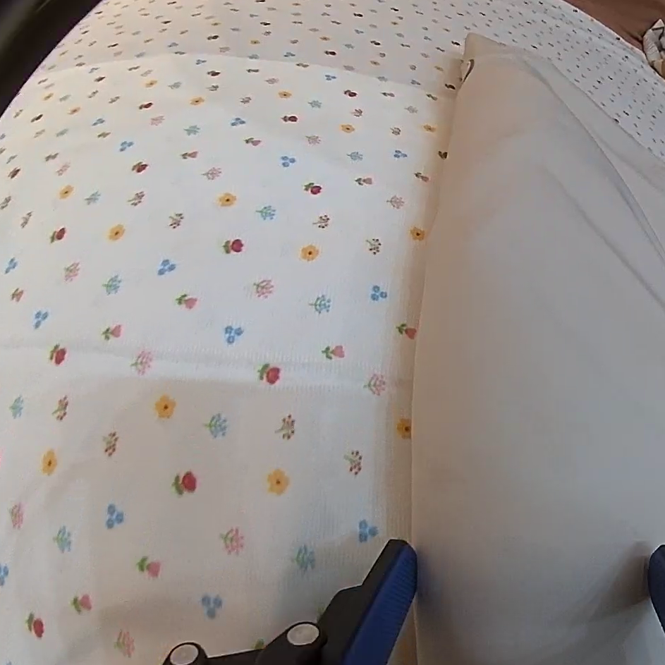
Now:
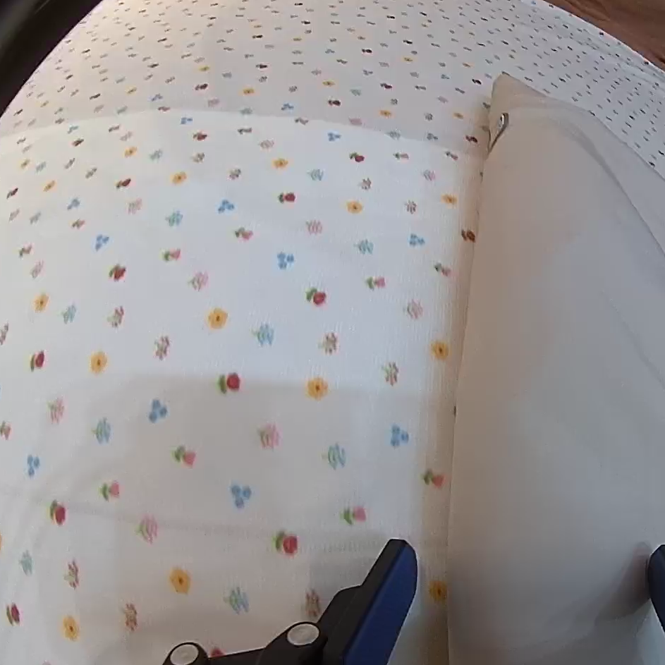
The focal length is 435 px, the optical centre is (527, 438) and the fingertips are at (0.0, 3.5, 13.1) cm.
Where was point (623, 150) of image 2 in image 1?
[586, 100]
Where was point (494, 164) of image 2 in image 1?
[462, 97]
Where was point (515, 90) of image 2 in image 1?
[483, 43]
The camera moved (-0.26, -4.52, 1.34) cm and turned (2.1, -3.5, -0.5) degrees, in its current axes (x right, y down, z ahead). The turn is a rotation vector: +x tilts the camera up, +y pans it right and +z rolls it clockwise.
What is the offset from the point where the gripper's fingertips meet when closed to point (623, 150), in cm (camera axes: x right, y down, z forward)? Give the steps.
Same point in image 1: (586, 100)
Lens distortion: too large to triangulate
Depth by eye ≈ 24.5 cm
Right of the camera ≈ 6.5 cm
Down from the camera ≈ -19.8 cm
Offset = (right, down, depth) − fingertips = (6.5, -19.8, 24.5) − (0.0, 3.5, 13.1) = (6.5, -23.3, 11.4) cm
Would the fingertips close on that exact spot? no
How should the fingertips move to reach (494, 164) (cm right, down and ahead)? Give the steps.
Same point in image 1: (462, 97)
Lens distortion: too large to triangulate
Depth by eye ≈ 17.5 cm
Right of the camera ≈ -1.6 cm
Down from the camera ≈ -12.9 cm
Offset = (right, down, depth) − fingertips = (-1.6, -12.9, 17.5) − (0.0, 3.5, 13.1) = (-1.6, -16.4, 4.4) cm
Would the fingertips close on that exact spot? no
